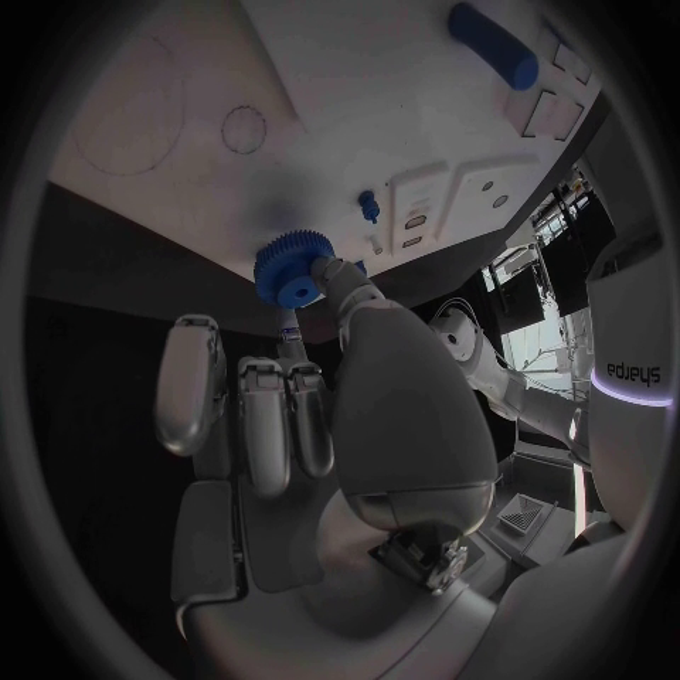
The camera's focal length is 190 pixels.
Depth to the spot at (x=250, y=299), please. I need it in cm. 24.0cm
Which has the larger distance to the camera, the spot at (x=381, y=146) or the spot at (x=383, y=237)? The spot at (x=383, y=237)
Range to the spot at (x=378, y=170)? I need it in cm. 11.8cm
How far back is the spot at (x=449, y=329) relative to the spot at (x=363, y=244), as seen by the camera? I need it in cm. 12.0cm
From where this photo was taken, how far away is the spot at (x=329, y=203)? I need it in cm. 13.7cm
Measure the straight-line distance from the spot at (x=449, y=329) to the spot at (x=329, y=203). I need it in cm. 30.1cm
